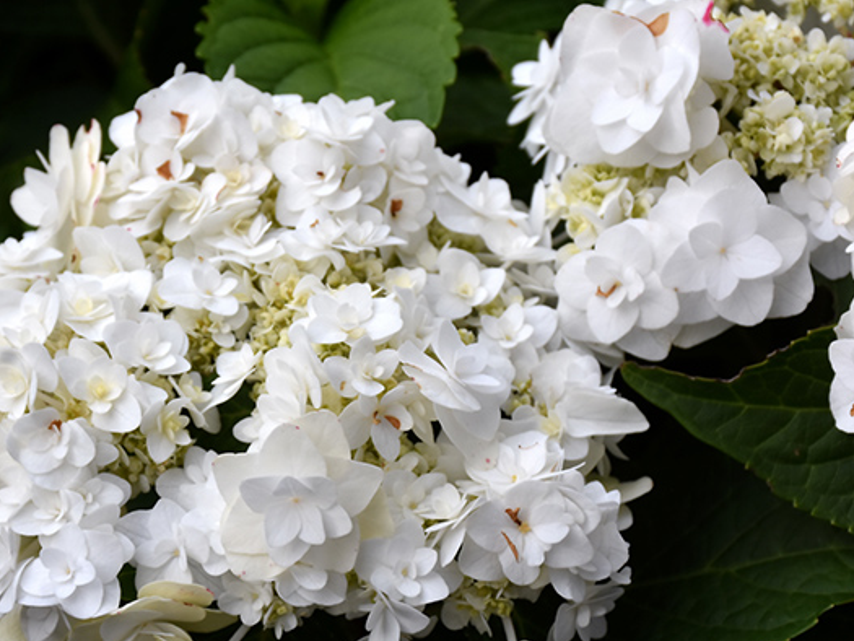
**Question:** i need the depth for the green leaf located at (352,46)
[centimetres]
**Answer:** Roughly 41.2 cm

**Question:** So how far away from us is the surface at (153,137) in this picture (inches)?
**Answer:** Roughly 13.4 in

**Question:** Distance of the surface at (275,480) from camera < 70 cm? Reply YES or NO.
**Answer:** YES

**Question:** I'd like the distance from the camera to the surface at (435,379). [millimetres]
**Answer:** Roughly 298 mm

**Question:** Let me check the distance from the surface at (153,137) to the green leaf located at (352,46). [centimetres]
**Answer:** Roughly 9.2 cm

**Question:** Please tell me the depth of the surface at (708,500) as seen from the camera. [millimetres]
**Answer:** Roughly 364 mm

